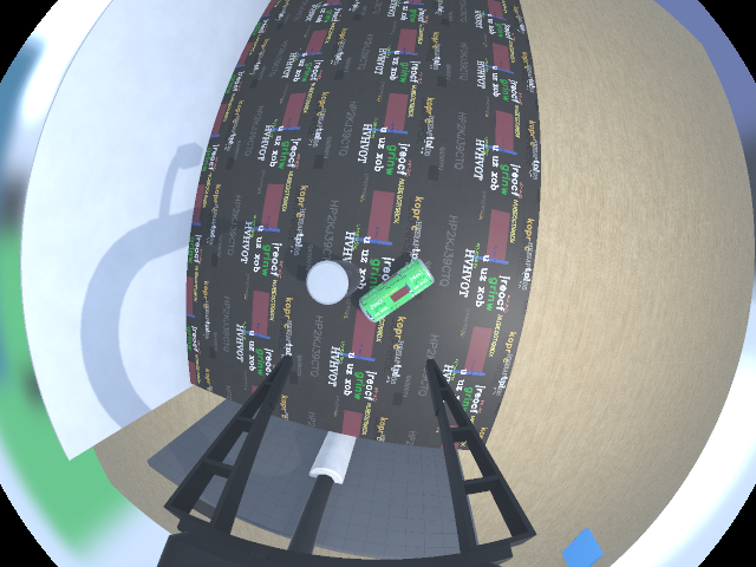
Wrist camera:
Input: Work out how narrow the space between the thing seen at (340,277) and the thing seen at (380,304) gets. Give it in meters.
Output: 0.016
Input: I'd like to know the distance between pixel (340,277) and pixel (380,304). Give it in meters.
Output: 0.100
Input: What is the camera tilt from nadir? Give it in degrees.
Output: 7
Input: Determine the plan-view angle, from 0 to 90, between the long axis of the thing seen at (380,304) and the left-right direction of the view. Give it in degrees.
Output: 36
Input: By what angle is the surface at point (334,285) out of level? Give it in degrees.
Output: 0
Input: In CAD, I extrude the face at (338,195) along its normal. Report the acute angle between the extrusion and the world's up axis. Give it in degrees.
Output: 0
